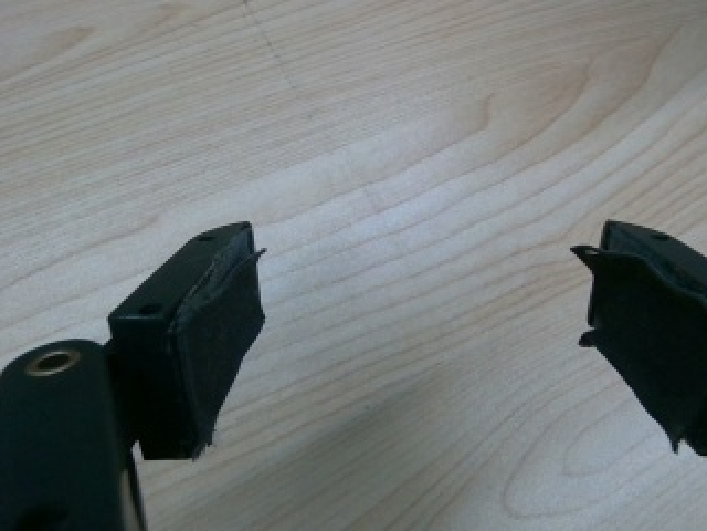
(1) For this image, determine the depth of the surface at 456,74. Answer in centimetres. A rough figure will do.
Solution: The surface at 456,74 is at a depth of 19cm.
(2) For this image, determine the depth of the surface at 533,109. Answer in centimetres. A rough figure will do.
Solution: The surface at 533,109 is at a depth of 19cm.
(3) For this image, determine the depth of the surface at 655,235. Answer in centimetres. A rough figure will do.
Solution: The surface at 655,235 is at a depth of 9cm.
